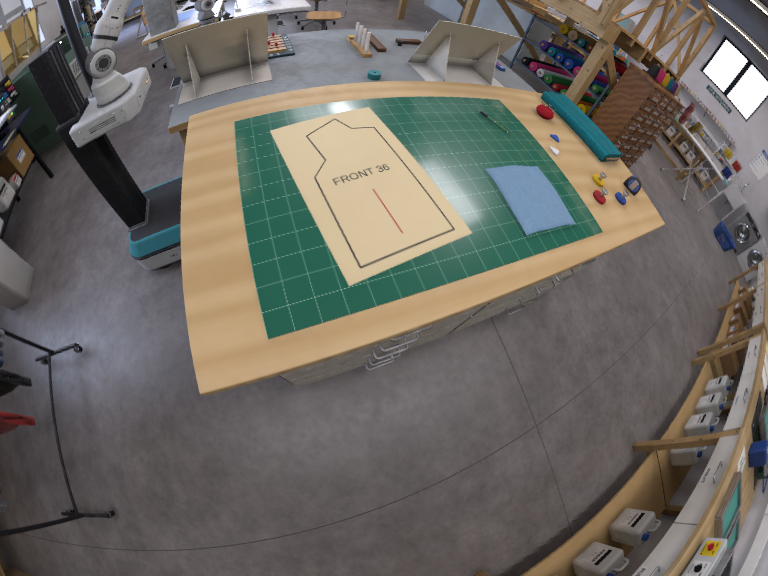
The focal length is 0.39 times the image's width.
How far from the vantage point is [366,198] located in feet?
2.056

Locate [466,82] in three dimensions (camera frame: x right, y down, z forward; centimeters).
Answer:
(34.7, -86.4, 101.6)

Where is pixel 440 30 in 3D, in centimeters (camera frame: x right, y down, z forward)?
(20.8, -94.6, 79.6)

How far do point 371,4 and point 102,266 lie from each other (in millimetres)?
5976

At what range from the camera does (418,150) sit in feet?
2.367

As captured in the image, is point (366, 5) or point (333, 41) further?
point (366, 5)

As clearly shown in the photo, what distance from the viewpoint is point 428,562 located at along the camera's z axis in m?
0.996

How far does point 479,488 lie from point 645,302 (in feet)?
6.789

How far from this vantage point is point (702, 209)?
3.218 metres

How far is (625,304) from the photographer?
1795mm

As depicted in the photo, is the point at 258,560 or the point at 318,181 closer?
the point at 318,181

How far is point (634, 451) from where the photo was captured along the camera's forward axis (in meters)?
1.333

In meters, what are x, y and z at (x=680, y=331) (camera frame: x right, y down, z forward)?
(2.844, 0.417, 1.831)

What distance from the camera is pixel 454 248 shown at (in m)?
0.611

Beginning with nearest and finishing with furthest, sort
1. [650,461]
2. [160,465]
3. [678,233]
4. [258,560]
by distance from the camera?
[258,560]
[160,465]
[650,461]
[678,233]

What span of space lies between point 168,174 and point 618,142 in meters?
3.760

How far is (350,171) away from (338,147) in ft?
0.303

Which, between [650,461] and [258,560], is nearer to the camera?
[258,560]

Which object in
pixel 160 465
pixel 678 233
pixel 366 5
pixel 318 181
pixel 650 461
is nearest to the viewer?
pixel 318 181

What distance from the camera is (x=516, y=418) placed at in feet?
4.443

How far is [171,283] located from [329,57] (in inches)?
54.11

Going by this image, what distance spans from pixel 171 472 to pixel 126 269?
1.178m

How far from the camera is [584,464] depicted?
1.278m
